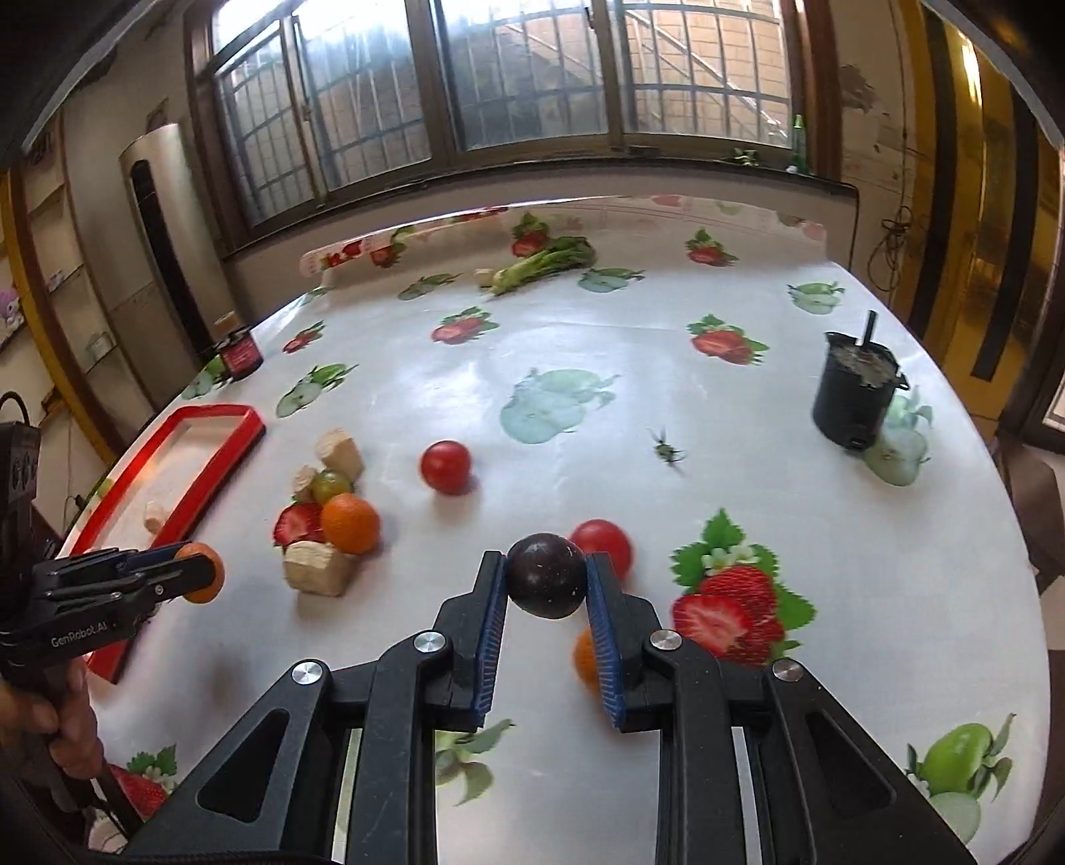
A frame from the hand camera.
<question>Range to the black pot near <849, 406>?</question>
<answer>21.2 centimetres</answer>
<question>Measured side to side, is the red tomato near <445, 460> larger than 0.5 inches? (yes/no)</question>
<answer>Yes</answer>
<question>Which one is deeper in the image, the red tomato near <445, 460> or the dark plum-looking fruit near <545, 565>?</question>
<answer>The red tomato</answer>
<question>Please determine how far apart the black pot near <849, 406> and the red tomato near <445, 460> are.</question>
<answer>26.0 centimetres</answer>
